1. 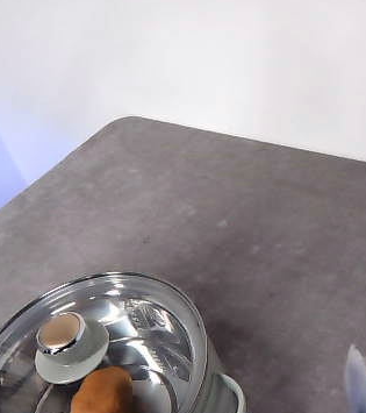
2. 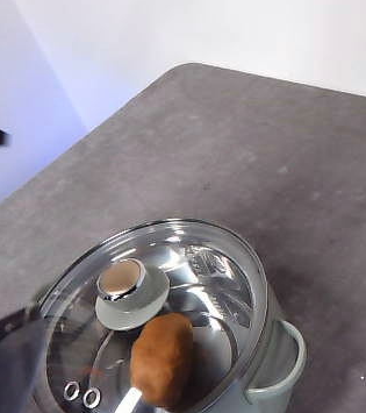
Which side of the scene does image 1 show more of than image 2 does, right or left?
Right.

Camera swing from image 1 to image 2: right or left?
Left.

